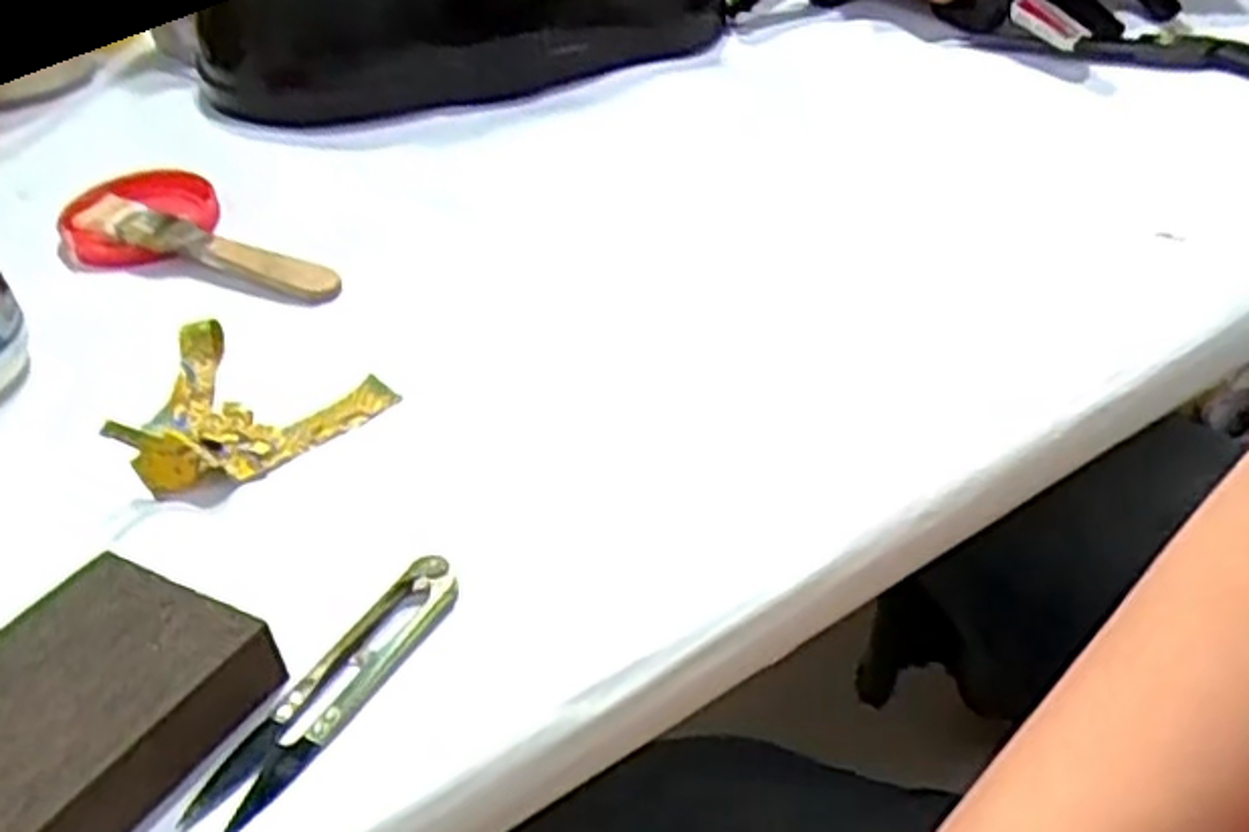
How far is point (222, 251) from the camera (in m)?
0.516
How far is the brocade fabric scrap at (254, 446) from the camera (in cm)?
44.6
